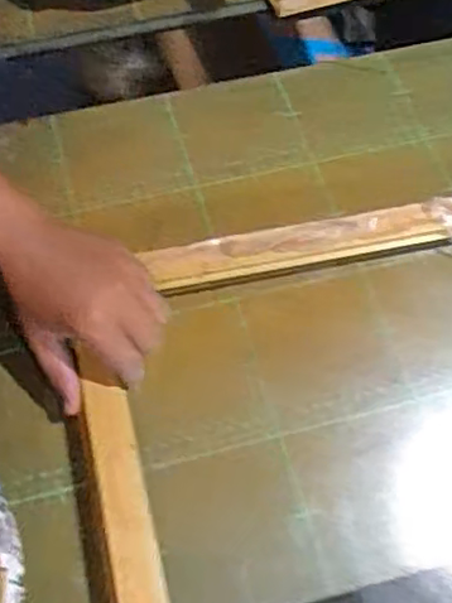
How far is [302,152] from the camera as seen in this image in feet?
2.050

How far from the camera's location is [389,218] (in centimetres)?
57.7

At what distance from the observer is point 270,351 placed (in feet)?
1.820

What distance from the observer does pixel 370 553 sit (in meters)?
0.515

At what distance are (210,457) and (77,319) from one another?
13.4 cm

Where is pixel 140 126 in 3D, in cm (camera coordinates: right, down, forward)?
(-7.2, -14.8, 61.0)

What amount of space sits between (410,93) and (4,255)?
388 mm

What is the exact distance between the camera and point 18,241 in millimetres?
472

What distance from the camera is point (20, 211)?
47.4cm

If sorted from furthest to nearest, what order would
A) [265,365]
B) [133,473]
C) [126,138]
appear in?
[126,138] → [265,365] → [133,473]

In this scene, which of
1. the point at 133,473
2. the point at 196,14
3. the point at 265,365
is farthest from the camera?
the point at 196,14

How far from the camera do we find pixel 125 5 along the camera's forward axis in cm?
65.0

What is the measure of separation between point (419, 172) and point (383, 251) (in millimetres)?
94

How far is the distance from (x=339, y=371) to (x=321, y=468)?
0.221 feet

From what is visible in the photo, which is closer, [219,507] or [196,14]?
[219,507]

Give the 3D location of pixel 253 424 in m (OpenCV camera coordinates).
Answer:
(0.016, 0.081, 0.537)

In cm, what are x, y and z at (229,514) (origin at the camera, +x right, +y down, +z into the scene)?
(-0.1, 13.5, 51.7)

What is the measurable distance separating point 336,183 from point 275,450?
22.8 cm

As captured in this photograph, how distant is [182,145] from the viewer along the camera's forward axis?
60.8 cm

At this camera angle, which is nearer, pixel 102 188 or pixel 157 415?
pixel 157 415

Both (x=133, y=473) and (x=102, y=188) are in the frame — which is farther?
(x=102, y=188)

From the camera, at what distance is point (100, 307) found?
0.474 meters

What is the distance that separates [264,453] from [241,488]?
2.8cm
